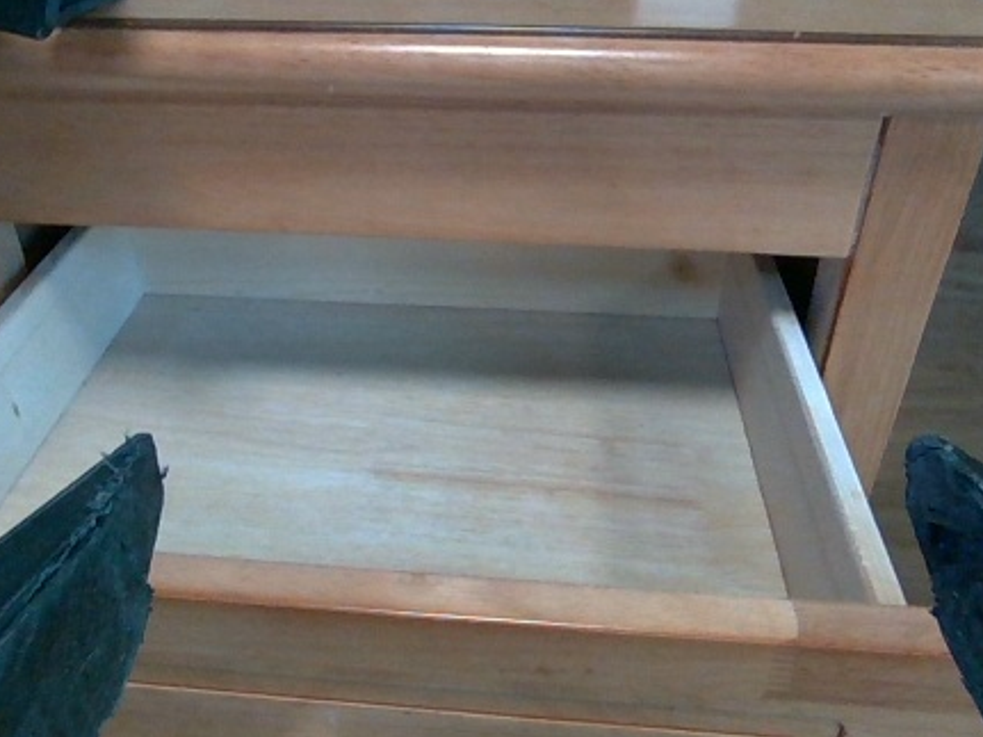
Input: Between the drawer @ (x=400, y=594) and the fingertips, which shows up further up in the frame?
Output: The fingertips are further up in the frame.
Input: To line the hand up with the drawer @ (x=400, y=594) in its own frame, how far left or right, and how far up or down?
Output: Go 2.0 centimetres to the left and 12.3 centimetres down.
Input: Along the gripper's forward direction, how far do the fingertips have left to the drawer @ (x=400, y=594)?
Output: The drawer @ (x=400, y=594): 8.3 centimetres.
